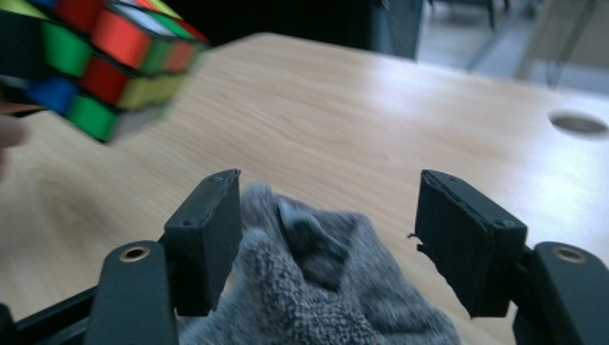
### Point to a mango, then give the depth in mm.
I can't answer that: there isn't a mango in the photo.

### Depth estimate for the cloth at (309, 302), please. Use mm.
142 mm from the camera.

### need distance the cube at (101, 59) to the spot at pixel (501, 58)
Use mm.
Somewhere around 2401 mm.

